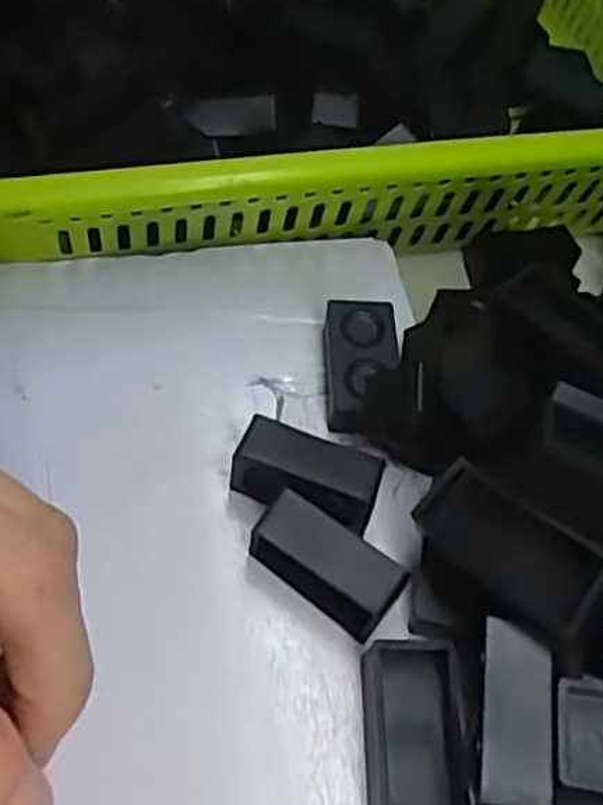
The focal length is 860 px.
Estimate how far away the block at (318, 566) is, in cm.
23.7
